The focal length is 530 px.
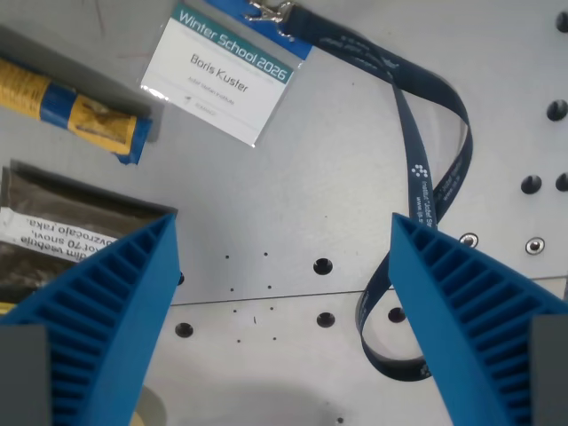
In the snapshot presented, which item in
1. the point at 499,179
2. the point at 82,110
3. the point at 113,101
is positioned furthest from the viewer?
the point at 499,179

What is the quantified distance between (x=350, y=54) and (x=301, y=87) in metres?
0.046

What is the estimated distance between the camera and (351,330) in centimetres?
53.5

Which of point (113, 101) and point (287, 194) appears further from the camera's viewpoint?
point (287, 194)

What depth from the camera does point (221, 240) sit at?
49.1 cm

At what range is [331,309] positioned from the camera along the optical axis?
52.3cm

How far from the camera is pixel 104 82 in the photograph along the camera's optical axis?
16.96 inches

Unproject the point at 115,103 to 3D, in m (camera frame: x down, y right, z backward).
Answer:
(-0.093, -0.138, -0.438)

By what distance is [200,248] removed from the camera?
1.621ft

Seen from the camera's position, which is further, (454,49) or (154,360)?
(154,360)

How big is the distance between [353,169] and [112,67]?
8.38 inches

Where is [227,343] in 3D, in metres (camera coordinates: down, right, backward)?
(0.126, -0.059, -0.539)

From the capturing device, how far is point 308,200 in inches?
18.70

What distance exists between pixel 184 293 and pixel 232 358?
0.089 m

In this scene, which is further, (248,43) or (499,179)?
(499,179)

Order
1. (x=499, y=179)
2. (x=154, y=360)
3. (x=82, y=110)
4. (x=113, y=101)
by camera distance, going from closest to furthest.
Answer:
(x=82, y=110), (x=113, y=101), (x=499, y=179), (x=154, y=360)

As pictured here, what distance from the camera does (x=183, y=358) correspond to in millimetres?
546

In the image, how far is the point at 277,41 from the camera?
16.44 inches

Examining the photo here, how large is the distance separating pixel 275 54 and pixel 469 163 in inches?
7.20

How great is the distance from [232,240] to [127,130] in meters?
0.136

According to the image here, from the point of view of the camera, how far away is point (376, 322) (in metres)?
0.530

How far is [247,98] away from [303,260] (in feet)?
0.521

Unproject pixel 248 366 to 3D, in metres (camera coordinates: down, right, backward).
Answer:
(0.152, -0.040, -0.552)
